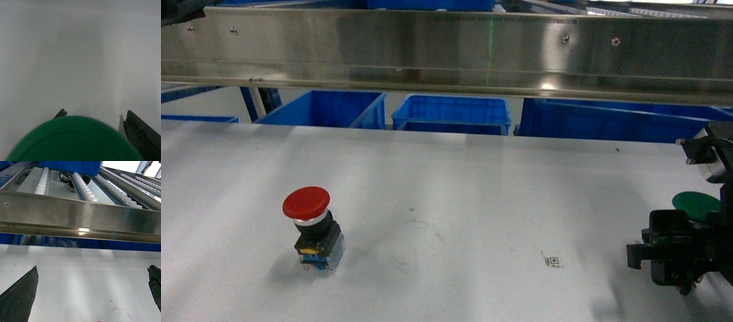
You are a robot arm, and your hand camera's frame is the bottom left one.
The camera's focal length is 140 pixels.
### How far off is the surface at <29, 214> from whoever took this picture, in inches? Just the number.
11.1

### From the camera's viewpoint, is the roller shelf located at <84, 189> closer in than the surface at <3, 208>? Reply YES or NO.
NO.

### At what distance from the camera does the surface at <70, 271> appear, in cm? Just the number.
36.5

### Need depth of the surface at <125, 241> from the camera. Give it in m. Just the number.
0.381

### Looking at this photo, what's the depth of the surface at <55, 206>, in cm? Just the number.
28.0

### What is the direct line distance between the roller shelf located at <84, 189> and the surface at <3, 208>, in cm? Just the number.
29.8

